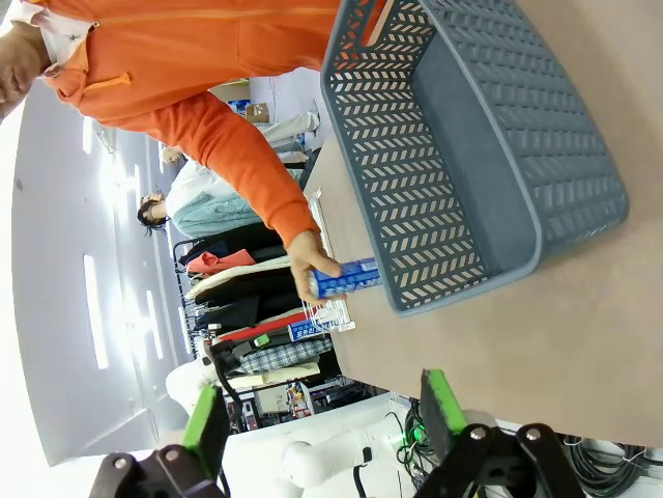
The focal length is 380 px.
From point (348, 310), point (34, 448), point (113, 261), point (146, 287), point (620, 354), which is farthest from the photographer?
point (146, 287)

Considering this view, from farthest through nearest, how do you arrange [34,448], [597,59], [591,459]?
[34,448], [591,459], [597,59]

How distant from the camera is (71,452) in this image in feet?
6.909

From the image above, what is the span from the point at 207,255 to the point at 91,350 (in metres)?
1.874

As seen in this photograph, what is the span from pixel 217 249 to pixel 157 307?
3.044 m

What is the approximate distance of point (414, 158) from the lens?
1.417 ft

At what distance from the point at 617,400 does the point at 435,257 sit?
0.809ft

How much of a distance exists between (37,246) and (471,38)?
3212 mm

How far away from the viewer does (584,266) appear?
0.279m

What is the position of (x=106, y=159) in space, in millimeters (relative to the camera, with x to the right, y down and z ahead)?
(-2586, -1110, 3655)

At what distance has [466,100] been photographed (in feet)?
1.268

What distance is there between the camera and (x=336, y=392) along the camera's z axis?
11.510 feet

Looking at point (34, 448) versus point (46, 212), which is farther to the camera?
point (46, 212)

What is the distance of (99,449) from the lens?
2493 millimetres

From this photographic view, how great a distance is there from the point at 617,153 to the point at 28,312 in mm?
3107

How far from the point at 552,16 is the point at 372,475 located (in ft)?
5.694

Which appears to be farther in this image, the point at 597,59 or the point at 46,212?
the point at 46,212

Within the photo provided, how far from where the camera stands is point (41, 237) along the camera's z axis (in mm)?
2402

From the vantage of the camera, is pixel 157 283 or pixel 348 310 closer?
pixel 348 310

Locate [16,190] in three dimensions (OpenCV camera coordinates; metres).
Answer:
(-2.403, -0.501, 2.087)

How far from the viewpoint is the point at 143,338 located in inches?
156.36

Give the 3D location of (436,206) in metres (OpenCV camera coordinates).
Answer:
(0.121, -0.057, 0.422)

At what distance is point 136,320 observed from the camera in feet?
12.786
